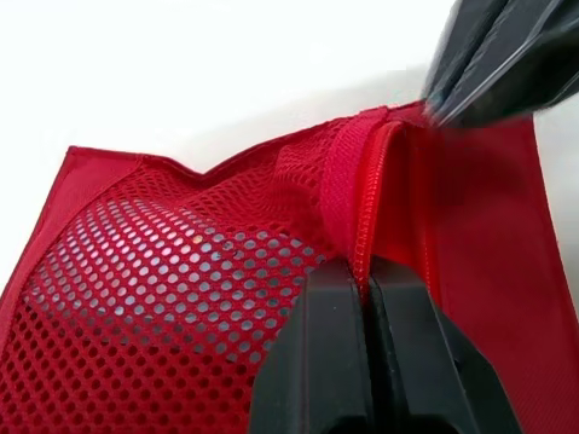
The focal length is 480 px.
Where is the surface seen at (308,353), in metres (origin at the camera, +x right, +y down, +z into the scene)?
(0.003, 0.018, 0.062)

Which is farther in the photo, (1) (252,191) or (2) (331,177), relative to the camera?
(1) (252,191)

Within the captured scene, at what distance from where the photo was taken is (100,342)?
12.2 cm

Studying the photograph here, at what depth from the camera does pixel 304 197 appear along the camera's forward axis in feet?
0.389

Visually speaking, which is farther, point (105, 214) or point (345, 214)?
point (105, 214)

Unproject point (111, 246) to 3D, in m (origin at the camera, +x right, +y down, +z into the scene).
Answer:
(-0.052, 0.009, 0.141)

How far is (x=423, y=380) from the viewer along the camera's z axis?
5.8 cm

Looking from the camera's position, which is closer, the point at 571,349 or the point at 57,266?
the point at 571,349

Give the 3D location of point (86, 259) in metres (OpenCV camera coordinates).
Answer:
(-0.060, 0.013, 0.143)

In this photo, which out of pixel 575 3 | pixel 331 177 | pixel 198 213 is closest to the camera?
pixel 575 3

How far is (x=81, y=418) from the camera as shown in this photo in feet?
0.380

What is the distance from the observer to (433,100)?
92 millimetres

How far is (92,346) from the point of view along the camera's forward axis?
0.122m

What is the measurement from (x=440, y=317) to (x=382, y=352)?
1.0 centimetres

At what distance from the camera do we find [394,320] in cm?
6.5

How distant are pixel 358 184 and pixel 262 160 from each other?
0.081m

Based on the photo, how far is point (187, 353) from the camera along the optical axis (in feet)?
0.367

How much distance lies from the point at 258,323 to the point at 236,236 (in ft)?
0.084

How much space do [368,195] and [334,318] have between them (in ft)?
0.106

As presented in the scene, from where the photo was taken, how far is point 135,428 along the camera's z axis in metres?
0.108

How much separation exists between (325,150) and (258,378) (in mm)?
68

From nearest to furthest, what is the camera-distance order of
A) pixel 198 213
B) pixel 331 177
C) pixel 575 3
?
pixel 575 3, pixel 331 177, pixel 198 213
